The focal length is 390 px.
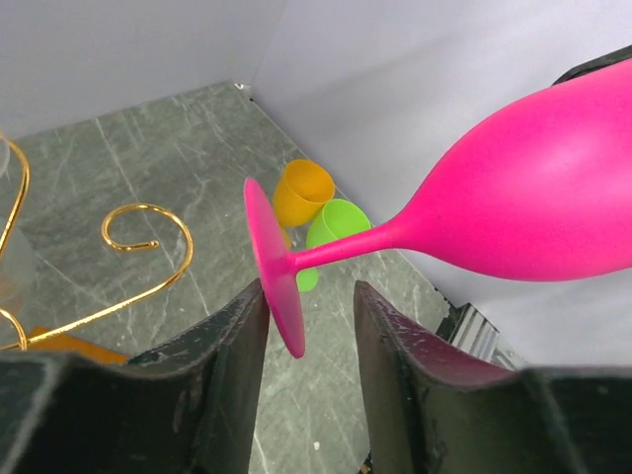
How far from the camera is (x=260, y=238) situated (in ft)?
0.421

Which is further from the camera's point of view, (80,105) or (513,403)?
(80,105)

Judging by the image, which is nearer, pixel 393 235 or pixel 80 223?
pixel 393 235

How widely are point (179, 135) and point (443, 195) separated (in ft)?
2.205

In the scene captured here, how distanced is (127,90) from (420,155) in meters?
0.545

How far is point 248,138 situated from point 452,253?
0.712 metres

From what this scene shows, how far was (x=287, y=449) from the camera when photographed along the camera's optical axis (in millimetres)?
525

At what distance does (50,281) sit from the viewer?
49.4cm

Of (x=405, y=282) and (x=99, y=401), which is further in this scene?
(x=405, y=282)

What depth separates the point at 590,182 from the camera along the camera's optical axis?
122mm

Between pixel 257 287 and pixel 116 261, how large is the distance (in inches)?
19.32

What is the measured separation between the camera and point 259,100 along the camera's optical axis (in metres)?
0.919

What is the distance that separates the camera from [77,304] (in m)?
0.496

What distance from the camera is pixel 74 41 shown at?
20.47 inches

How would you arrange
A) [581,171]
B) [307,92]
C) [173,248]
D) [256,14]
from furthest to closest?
[307,92] > [256,14] > [173,248] > [581,171]

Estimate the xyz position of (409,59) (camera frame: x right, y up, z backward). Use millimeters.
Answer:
(166, 316, -676)

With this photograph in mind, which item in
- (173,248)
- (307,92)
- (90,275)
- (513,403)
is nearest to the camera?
(513,403)

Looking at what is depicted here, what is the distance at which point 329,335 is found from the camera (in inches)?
25.57

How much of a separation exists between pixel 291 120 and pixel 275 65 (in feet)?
0.404

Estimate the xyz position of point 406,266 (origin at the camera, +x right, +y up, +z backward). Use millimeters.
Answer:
(196, -57, -828)

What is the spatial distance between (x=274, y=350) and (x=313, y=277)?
156 millimetres

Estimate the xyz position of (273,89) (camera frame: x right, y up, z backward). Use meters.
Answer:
(-0.096, 0.344, -0.882)

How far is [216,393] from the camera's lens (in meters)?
0.074
